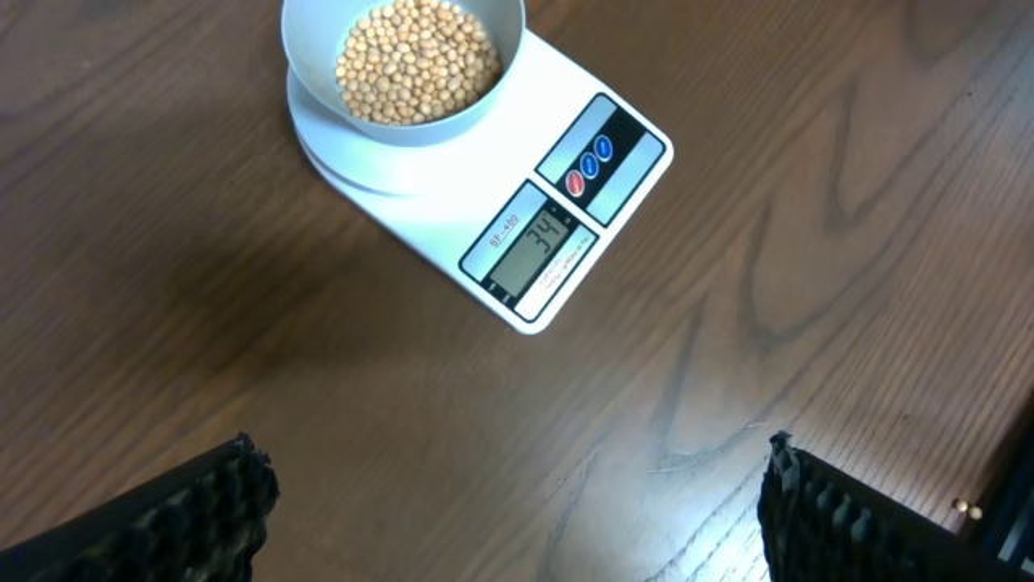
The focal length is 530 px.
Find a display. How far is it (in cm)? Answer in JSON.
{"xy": [540, 241], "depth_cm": 30.8}
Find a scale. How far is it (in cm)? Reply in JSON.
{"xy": [508, 201], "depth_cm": 30.8}
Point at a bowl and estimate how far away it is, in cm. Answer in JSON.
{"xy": [314, 57], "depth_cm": 27.2}
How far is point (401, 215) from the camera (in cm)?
30.1
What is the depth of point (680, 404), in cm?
31.3
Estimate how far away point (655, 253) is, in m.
0.329
